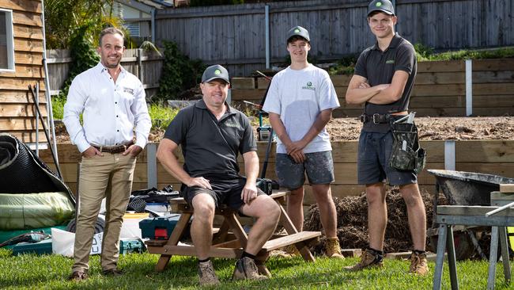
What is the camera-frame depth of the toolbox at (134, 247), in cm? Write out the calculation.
Opposite edges: (119, 247), (145, 245)
Actual span across the view ≈ 24.4 cm
Span in pixels = √((145 − 119)² + (247 − 245)²) = 26 px
Focal length ≈ 860 px
Distance = focal length × actual span / span in pixels = 860 × 24.4 / 26 = 807.1 cm
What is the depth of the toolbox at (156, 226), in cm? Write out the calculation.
Opposite edges: (138, 224), (179, 219)
Actual span across the view ≈ 35.4 cm
Span in pixels = √((179 − 138)² + (224 − 219)²) = 41 px
Distance = focal length × actual span / span in pixels = 860 × 35.4 / 41 = 742.5 cm
